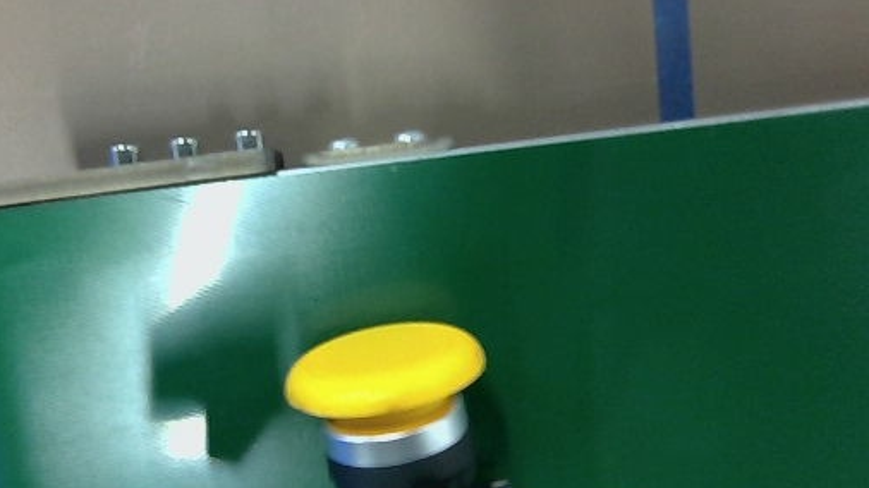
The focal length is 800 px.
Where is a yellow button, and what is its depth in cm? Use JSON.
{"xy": [390, 368], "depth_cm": 16.3}
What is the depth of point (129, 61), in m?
0.24
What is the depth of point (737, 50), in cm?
23.2
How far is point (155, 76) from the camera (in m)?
0.24
